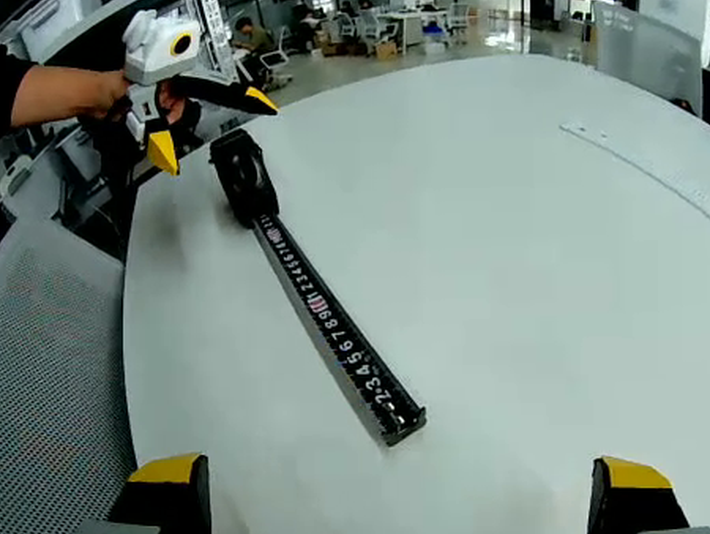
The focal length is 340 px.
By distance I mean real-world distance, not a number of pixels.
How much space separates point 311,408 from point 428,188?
21.1cm

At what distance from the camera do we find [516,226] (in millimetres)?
240

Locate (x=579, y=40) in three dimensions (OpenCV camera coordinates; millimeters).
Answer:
(2740, -3098, 2871)

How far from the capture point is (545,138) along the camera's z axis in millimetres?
331

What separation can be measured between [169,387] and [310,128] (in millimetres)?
390

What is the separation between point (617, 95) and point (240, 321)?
0.719 meters

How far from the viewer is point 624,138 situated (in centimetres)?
31.4

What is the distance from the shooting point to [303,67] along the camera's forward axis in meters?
4.064

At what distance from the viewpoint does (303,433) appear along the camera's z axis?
169mm

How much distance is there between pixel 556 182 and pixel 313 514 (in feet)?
1.073

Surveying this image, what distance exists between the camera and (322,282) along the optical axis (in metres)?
0.232

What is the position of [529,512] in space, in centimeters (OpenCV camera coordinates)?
(8.0, 11.7, 11.1)

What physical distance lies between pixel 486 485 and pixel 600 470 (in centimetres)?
7.0

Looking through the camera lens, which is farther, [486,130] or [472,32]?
[472,32]

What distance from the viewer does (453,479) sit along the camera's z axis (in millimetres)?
134

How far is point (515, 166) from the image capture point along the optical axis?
296mm

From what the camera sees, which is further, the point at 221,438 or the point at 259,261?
the point at 259,261

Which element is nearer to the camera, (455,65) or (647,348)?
(647,348)

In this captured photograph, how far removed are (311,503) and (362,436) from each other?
0.046 m

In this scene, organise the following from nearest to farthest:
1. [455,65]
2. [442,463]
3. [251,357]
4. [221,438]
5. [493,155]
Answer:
1. [442,463]
2. [221,438]
3. [251,357]
4. [493,155]
5. [455,65]

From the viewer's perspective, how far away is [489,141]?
13.37 inches

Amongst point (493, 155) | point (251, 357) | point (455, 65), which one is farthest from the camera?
point (455, 65)

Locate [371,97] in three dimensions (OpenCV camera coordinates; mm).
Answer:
(19, -287, 513)
